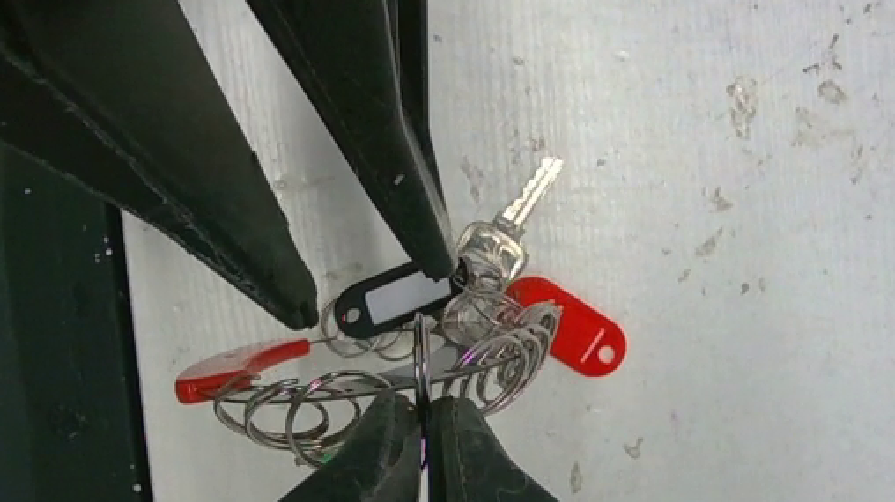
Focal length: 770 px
1. Compared with the jaws, is the red key near (591, 339) on the left or the right?
right
2. How far past the fingertips, in the pointing direction, is the red key near (591, 339)? I need it in cm.
approximately 8.9 centimetres
